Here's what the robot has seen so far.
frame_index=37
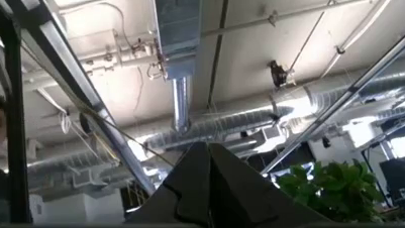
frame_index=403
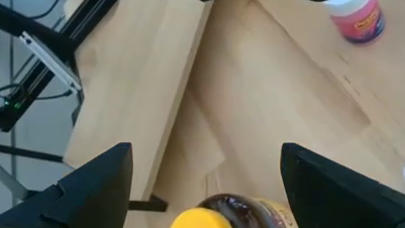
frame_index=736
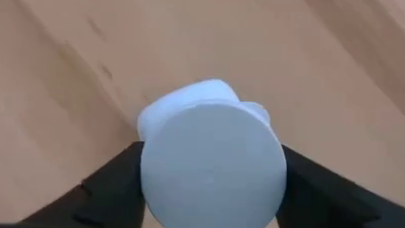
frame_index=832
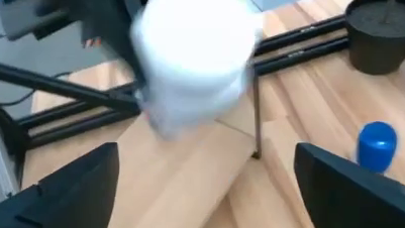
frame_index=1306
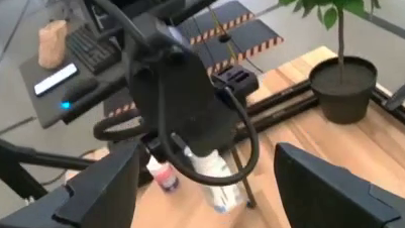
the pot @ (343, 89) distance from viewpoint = 0.6m
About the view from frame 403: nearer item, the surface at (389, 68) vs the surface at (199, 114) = the surface at (389, 68)
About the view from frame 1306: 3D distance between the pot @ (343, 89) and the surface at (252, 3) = 2.7m
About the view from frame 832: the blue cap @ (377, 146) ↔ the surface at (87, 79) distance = 0.6m
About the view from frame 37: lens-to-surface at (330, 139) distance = 6.0m
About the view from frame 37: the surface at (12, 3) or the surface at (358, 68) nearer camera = the surface at (12, 3)
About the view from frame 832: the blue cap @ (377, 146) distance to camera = 0.4m
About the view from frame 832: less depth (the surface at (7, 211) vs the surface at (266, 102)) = the surface at (7, 211)
